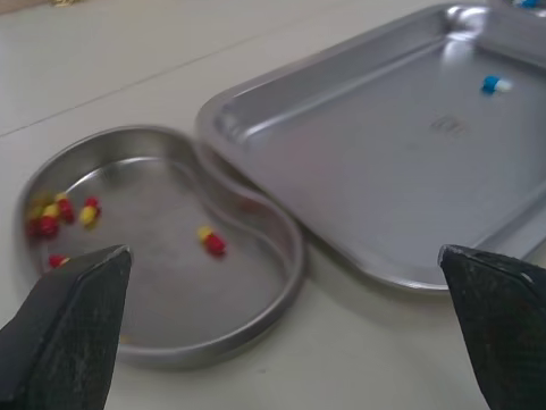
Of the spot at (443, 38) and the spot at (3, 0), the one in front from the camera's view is the spot at (443, 38).
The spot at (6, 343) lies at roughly 5.9 centimeters from the camera.
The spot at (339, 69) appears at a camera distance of 35.8 centimeters.
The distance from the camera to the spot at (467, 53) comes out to 39.5 centimeters.
